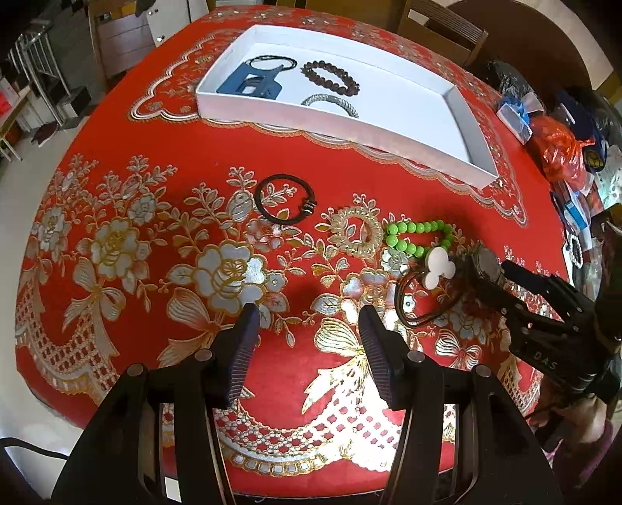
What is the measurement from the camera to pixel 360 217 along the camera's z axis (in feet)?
0.62

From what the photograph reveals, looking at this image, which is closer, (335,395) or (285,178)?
(335,395)

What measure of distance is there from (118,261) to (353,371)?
0.630ft

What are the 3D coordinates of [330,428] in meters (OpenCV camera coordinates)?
(0.016, 0.123, 0.136)

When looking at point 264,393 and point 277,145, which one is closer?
point 264,393

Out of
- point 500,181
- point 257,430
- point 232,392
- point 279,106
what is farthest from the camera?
point 500,181

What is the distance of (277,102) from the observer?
17.0 cm

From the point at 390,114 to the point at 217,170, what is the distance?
206 mm

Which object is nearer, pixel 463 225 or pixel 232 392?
pixel 232 392

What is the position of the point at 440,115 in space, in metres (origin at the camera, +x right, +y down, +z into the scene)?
(0.194, -0.204, 0.269)

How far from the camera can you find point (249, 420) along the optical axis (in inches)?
5.08

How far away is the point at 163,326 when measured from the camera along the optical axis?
136mm

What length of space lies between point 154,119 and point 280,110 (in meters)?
0.14

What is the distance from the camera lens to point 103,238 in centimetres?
14.2

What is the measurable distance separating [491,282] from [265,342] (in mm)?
191

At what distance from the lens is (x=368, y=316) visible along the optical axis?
0.11 meters

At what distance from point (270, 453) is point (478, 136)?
41.4 cm

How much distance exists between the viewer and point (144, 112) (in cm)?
18.3

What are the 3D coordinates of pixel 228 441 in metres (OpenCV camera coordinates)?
(-0.055, 0.129, 0.120)

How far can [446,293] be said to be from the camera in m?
0.18

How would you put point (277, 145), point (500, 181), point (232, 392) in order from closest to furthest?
point (232, 392)
point (277, 145)
point (500, 181)

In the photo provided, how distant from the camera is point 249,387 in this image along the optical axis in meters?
0.14

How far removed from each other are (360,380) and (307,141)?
0.666 feet
